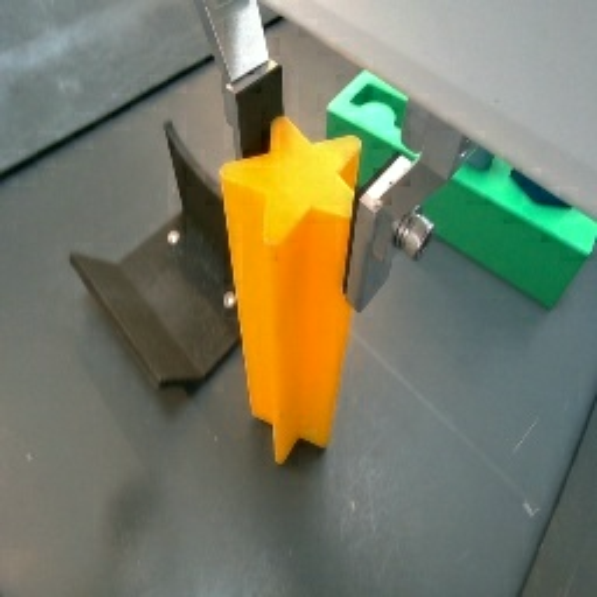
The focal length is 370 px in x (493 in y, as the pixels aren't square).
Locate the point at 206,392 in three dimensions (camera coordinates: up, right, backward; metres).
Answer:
(-0.051, -0.061, -0.261)

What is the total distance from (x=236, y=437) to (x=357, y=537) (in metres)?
0.09

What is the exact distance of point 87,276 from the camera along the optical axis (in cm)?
26.3

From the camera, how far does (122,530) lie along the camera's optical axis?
219 mm

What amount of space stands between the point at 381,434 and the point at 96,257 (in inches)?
10.41

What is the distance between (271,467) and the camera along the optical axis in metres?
0.24

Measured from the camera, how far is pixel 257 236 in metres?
0.14

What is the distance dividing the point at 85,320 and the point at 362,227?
0.26 meters

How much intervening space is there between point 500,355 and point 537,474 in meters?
0.07

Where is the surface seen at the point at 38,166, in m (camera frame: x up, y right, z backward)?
(0.105, -0.270, -0.384)

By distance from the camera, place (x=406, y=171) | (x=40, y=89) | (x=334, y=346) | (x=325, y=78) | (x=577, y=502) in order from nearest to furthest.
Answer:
(x=406, y=171) → (x=334, y=346) → (x=577, y=502) → (x=40, y=89) → (x=325, y=78)

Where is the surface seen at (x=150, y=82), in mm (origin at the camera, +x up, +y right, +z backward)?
(199, -174, -444)

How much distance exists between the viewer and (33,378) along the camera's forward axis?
10.48 inches

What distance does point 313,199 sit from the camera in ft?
0.44

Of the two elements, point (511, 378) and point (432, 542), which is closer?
point (432, 542)

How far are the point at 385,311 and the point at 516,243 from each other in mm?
110

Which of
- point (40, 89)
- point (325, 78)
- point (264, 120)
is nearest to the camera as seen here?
point (264, 120)

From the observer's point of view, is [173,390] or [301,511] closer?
[301,511]

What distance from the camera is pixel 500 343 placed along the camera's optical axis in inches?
10.93

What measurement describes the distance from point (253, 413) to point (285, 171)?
0.15 m

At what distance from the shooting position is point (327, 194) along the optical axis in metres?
0.14

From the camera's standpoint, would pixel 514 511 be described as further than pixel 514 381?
No

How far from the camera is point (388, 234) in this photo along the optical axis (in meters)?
0.12
